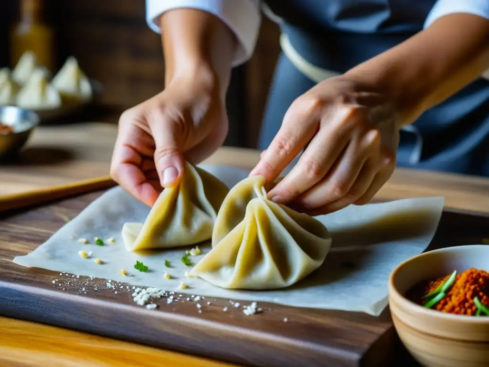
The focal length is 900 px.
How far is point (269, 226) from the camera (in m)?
0.581
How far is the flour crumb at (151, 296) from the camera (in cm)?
54.0
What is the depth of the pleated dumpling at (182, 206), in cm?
63.6
